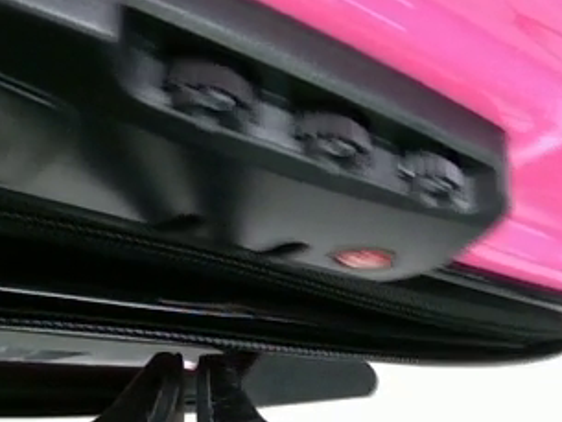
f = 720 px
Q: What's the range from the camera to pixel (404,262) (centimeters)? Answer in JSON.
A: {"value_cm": 12.6}
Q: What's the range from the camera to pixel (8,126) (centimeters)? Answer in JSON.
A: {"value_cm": 8.2}
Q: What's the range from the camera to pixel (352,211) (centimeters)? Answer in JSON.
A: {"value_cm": 10.8}
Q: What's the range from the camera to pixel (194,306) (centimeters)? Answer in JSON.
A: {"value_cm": 16.2}
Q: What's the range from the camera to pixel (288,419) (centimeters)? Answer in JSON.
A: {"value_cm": 29.7}
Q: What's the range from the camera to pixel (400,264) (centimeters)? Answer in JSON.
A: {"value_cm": 12.6}
